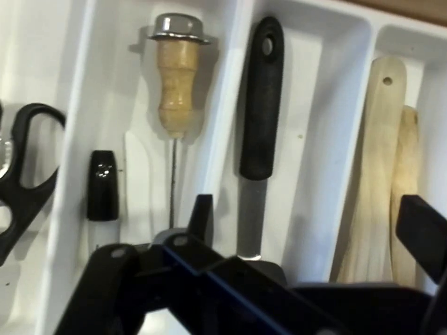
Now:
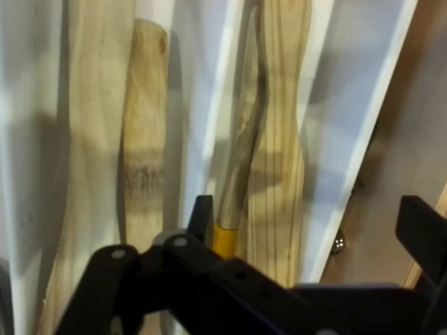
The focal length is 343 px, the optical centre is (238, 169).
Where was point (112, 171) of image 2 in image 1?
[386, 196]
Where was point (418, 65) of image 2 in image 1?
out of view
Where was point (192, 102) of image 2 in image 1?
[432, 154]
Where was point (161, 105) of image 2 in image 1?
[416, 154]
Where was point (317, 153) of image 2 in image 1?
out of view
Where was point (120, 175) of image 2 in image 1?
[387, 201]
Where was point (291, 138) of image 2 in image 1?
out of view
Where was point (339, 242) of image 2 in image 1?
out of view
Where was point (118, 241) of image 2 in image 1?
[384, 250]
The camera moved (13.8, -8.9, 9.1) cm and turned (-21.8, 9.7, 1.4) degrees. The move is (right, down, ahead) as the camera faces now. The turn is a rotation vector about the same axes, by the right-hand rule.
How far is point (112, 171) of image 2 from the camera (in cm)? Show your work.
Same point in image 1: (386, 196)
Lens distortion: small
Corrected for the turn = (386, 196) rotated by (21.8, -9.7, -1.4) degrees = (325, 61)
Shift in x = 325 - 112 = 213 px
Pixels from centre = 325 - 238 = 87 px
Depth = (focal length * move right - pixels from centre * move ahead) / shift = (343 * 13.8 - 87 * 9.1) / 213 = (4733.4 - 791.7) / 213 = 3941.7 / 213 = 18.5 cm
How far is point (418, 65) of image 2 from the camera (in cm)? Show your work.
Same point in image 1: out of view, so can't triangulate
Depth by eye ~ 20.5 cm
